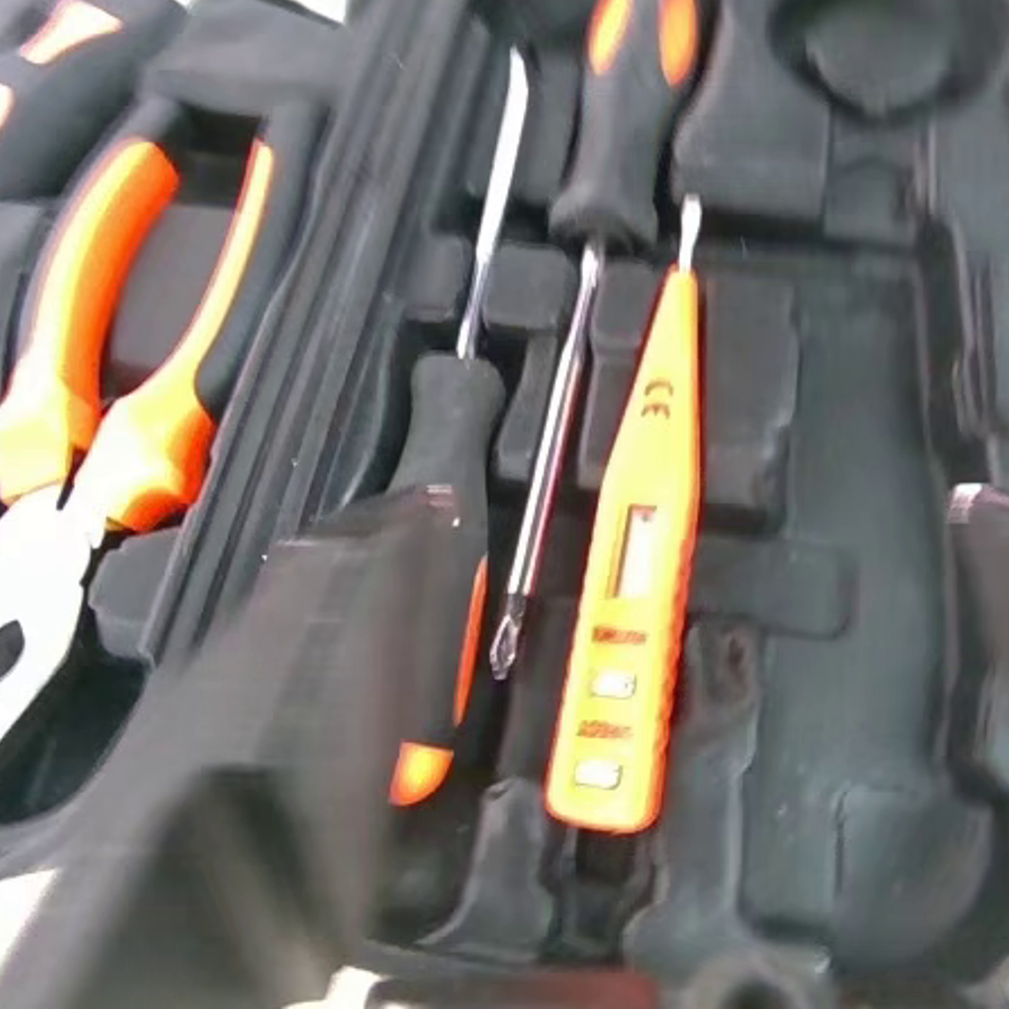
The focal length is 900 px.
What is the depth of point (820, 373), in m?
0.194
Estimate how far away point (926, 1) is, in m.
0.226
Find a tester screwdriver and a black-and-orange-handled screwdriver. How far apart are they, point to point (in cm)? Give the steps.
Tester screwdriver: pixel (642, 50), depth: about 20.8 cm
Black-and-orange-handled screwdriver: pixel (612, 736), depth: about 14.3 cm
Gap across the image: about 14.1 cm
Depth gap = 20.8 - 14.3 = 6.5 cm
Straight-line distance = sqrt(gap across the image^2 + depth gap^2) = sqrt(14.1^2 + 6.5^2) = 15.5 cm
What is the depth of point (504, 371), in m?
0.183
